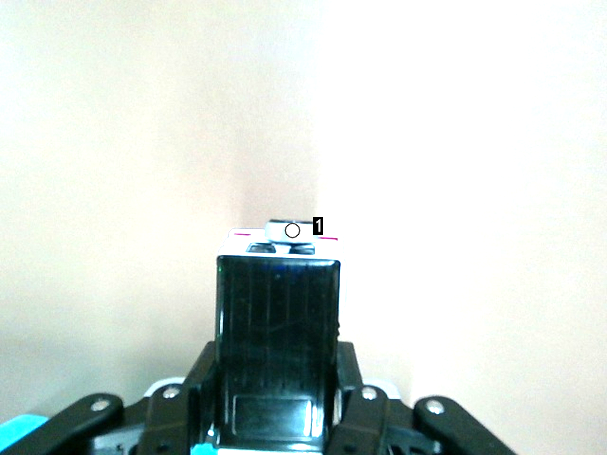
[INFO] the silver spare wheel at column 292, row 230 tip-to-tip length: 0.8 inches
